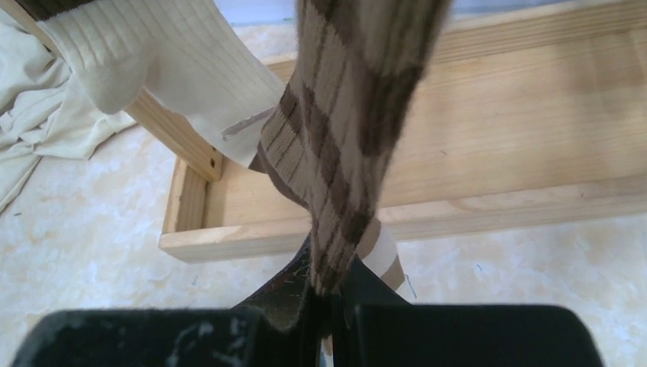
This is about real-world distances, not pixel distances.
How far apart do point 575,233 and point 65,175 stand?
0.621m

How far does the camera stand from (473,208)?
0.321 m

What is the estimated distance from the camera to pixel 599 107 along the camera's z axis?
386 millimetres

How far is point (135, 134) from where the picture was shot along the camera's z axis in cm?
53.4

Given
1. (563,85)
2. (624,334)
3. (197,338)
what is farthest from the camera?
(563,85)

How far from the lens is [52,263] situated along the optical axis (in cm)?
46.4

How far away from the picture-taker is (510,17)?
42.0cm

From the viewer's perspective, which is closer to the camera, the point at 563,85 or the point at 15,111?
the point at 563,85

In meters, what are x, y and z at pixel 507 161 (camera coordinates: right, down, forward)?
(0.192, -0.023, 0.383)

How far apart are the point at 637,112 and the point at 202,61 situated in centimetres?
42.7

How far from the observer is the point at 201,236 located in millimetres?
370

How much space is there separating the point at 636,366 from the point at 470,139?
24.4cm

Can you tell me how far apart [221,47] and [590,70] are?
1.362 feet

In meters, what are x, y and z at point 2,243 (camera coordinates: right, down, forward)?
(-0.412, 0.077, 0.496)

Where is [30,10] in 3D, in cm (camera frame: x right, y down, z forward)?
(-11.5, -6.8, 15.2)

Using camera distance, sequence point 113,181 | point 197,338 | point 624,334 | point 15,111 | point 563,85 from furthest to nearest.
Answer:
point 15,111 > point 113,181 > point 563,85 > point 624,334 > point 197,338

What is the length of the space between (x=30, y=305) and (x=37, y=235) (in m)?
0.091

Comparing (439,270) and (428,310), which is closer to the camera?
(428,310)

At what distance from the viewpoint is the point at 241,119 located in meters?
0.235

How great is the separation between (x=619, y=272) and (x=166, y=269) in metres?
0.446

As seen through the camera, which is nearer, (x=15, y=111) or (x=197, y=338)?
(x=197, y=338)

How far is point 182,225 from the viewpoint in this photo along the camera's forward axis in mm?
394

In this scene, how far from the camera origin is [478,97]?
427 mm
